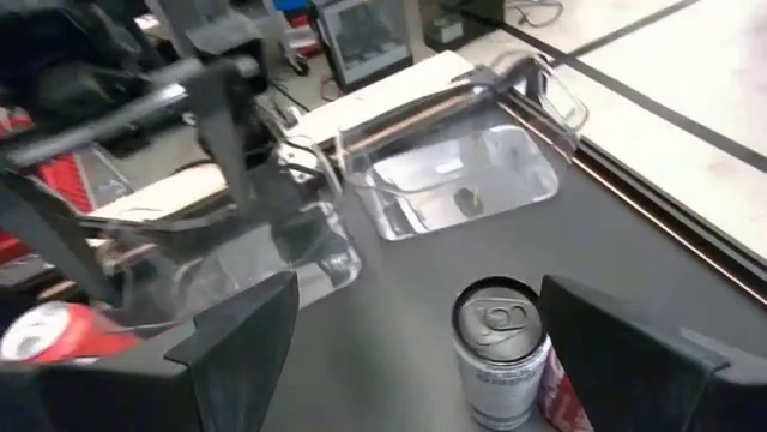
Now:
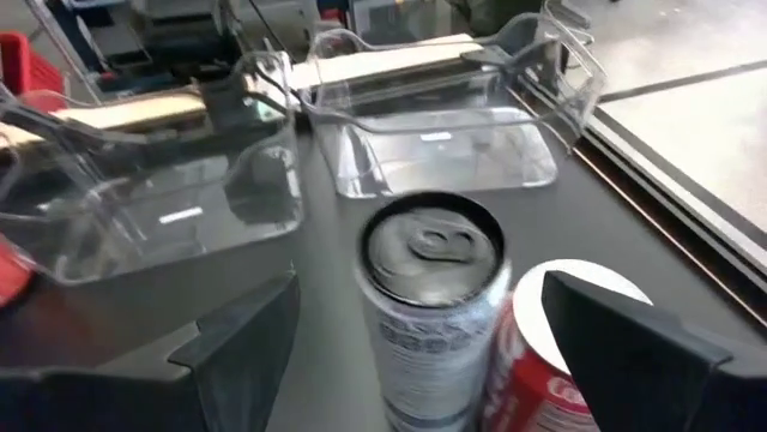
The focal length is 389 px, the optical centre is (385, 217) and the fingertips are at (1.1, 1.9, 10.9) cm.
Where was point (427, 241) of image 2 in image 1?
[497, 318]
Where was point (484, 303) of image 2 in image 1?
[541, 352]
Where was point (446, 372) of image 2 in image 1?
[520, 392]
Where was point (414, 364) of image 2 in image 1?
[499, 391]
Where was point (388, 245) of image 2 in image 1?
[473, 323]
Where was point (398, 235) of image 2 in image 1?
[477, 314]
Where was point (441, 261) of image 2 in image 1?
[509, 330]
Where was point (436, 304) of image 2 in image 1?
[513, 359]
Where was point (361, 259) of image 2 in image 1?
[456, 333]
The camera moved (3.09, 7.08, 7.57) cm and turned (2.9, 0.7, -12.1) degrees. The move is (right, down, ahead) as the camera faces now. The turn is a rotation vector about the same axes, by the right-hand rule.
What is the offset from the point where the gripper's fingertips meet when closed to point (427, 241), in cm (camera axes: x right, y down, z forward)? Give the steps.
In image 1: (497, 318)
Lens distortion: small
Without the rotation = (497, 318) rotated by (-2.9, -0.7, 12.1) degrees = (468, 360)
Parallax in y = 360 - 241 = 119 px
Pixels from centre = 360 - 217 = 143 px
Depth = (focal length * move down - pixels from centre * move ahead) / parallax = (389 * 7.08 - 143 * 7.57) / 119 = (2754.12 - 1082.51) / 119 = 1671.61 / 119 = 14.0 cm
Right of the camera = (x - centre x) * depth / focal length = (427 - 385) * 14.0 / 389 = 1.5 cm
Down from the camera = (y - centre y) * depth / focal length = (241 - 217) * 14.0 / 389 = 0.9 cm
From the fingertips = (right, down, depth) - fingertips = (1.5, 0.9, 14.0) - (1.1, 1.9, 10.9) = (0.4, -1.0, 3.1) cm
Between the fingers? no
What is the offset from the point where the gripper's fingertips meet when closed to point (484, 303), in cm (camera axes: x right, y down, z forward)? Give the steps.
In image 1: (541, 352)
Lens distortion: small
Without the rotation = (541, 352) rotated by (-2.9, -0.7, 12.1) degrees = (504, 404)
Parallax in y = 404 - 303 = 101 px
Pixels from centre = 404 - 217 = 187 px
Depth = (focal length * move down - pixels from centre * move ahead) / parallax = (389 * 7.08 - 187 * 7.57) / 101 = (2754.12 - 1415.59) / 101 = 1338.53 / 101 = 13.3 cm
Right of the camera = (x - centre x) * depth / focal length = (484 - 385) * 13.3 / 389 = 3.4 cm
Down from the camera = (y - centre y) * depth / focal length = (303 - 217) * 13.3 / 389 = 2.9 cm
From the fingertips = (right, down, depth) - fingertips = (3.4, 2.9, 13.3) - (1.1, 1.9, 10.9) = (2.3, 1.0, 2.4) cm
Between the fingers? no
